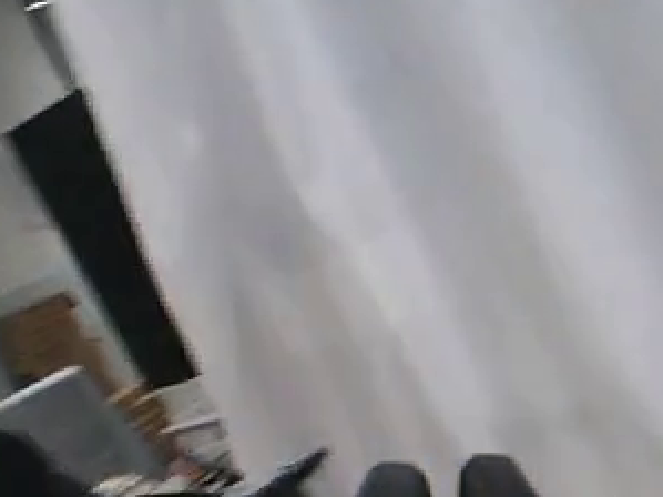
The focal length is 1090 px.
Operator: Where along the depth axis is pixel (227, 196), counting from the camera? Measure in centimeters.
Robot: 95.4 centimeters, roughly.
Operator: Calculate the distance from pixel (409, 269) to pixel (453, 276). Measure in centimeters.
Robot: I'd say 4.0 centimeters.
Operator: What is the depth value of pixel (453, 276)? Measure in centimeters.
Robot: It's about 84.4 centimeters away.
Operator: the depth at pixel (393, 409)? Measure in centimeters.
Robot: Approximately 92.8 centimeters.
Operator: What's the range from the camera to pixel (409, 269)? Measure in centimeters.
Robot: That's 86.5 centimeters.
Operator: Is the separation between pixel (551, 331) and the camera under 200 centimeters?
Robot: yes
